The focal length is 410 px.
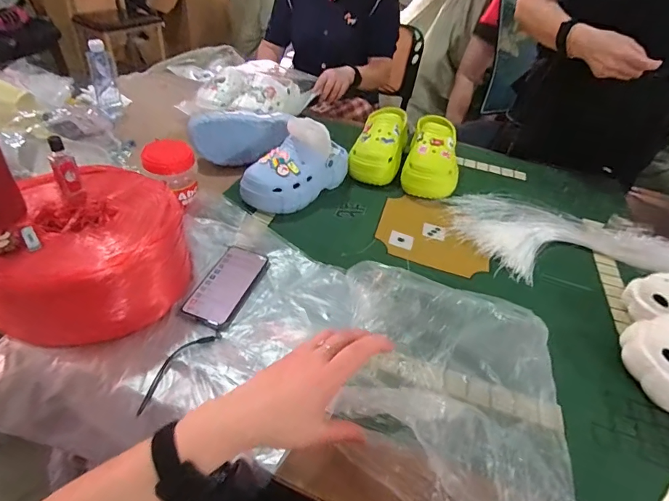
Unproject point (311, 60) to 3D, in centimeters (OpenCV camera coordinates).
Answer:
(-8.3, -66.2, 142.8)

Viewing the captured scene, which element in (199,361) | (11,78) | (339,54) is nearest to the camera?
(199,361)

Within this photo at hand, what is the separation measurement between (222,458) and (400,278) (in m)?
0.36

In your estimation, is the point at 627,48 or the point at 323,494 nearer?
the point at 323,494

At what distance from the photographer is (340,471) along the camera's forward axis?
17.72 inches

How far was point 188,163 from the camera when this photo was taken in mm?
709

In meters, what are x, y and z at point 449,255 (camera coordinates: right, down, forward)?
(0.215, 0.009, 0.778)

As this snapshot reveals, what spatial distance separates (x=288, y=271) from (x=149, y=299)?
0.22 meters

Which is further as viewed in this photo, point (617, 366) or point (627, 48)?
point (627, 48)

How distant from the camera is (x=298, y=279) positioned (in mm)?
676

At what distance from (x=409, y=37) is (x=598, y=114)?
955mm

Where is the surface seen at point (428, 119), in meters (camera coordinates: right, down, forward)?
(0.225, -0.318, 1.006)

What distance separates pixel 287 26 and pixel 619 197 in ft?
3.76

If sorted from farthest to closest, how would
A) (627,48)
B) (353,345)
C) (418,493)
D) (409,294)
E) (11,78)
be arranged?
(11,78)
(627,48)
(409,294)
(418,493)
(353,345)

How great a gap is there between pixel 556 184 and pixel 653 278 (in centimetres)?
41.8

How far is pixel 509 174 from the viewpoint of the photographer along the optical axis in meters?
1.08

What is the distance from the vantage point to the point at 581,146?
3.703 feet

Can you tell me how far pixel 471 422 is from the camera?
473 millimetres

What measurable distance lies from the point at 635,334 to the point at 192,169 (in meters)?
0.76

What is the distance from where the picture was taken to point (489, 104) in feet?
6.71

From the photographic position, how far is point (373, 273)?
0.61 m

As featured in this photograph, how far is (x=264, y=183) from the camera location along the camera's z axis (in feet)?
2.60

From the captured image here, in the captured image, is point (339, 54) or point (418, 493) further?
point (339, 54)
